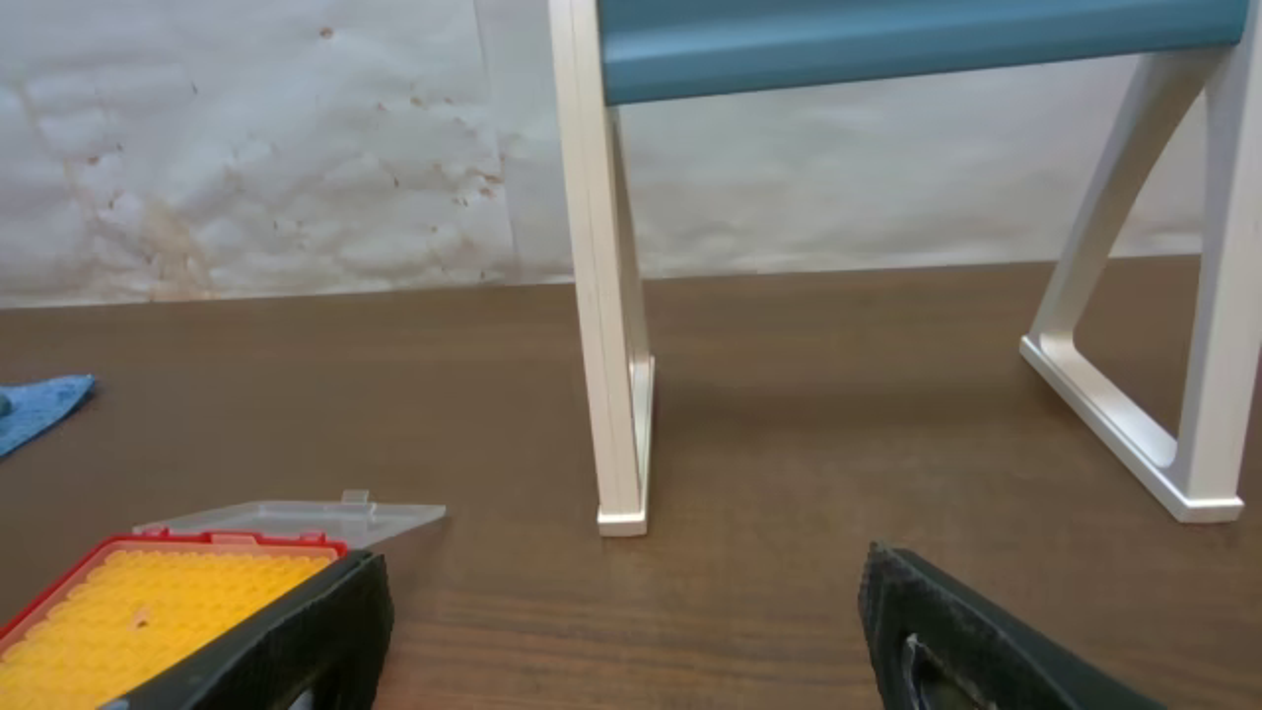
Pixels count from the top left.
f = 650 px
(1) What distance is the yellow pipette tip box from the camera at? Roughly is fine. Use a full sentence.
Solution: By my estimate, the yellow pipette tip box is 10 inches from the camera.
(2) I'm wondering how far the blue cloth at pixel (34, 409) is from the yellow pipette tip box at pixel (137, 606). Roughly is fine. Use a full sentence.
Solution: The estimated distance from the blue cloth at pixel (34, 409) to the yellow pipette tip box at pixel (137, 606) is 15 inches.
